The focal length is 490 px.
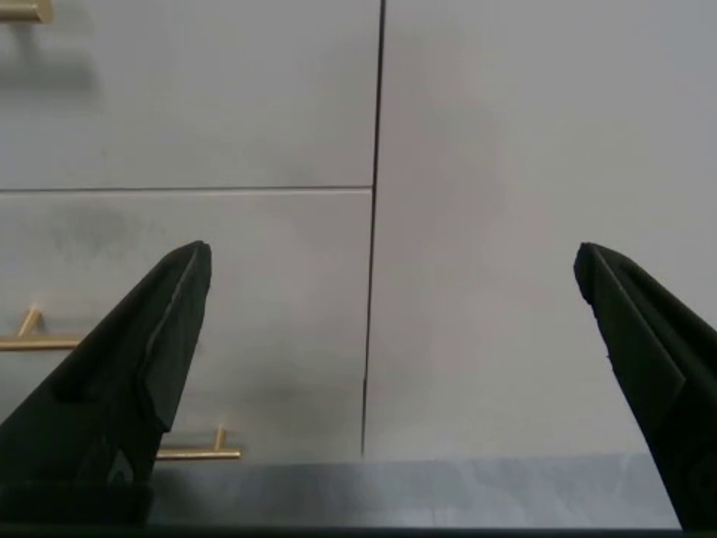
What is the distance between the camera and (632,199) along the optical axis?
34.1 centimetres

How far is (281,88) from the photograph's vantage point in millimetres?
259

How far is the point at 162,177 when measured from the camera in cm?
29.9

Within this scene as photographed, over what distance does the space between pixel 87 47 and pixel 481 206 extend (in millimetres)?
249

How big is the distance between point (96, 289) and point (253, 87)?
223 millimetres

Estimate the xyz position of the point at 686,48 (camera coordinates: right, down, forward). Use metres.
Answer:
(0.172, -0.116, 0.253)

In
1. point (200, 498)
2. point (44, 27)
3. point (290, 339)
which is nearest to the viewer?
point (44, 27)

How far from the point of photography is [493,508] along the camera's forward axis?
2.272ft

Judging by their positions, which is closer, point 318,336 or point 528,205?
point 528,205

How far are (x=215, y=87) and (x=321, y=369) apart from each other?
334 millimetres

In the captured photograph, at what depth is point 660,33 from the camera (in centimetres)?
24.6

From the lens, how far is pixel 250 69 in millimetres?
249

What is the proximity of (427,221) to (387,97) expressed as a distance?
0.106m

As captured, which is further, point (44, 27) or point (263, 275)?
point (263, 275)

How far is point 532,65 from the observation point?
0.257 m

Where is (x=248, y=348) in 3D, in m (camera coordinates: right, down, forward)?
(-0.106, 0.077, 0.470)

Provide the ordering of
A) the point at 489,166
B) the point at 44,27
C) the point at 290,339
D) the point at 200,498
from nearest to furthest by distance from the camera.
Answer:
1. the point at 44,27
2. the point at 489,166
3. the point at 290,339
4. the point at 200,498

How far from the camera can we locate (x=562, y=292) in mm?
425

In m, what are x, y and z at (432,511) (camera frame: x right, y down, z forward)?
(0.105, 0.346, 0.691)

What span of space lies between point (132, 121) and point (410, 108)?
15.4 centimetres

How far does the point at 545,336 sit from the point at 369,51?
1.147 feet

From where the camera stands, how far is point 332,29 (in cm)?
23.6

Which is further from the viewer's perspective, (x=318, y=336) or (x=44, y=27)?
(x=318, y=336)
